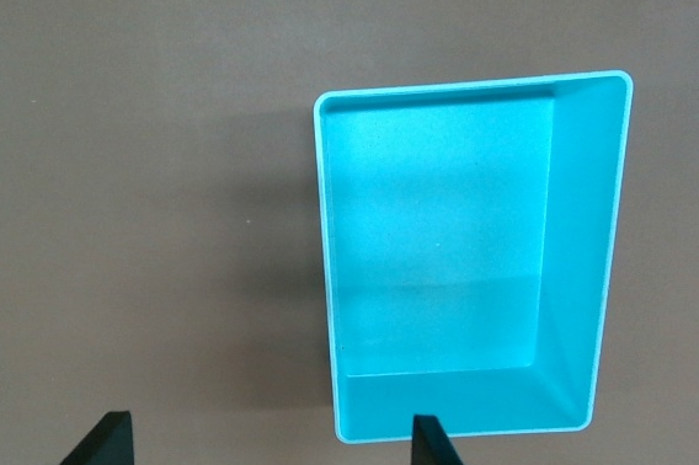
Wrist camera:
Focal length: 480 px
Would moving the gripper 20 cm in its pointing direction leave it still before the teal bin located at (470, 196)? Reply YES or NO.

YES

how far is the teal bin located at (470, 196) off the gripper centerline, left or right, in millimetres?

right 178 mm

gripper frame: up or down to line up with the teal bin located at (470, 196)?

up

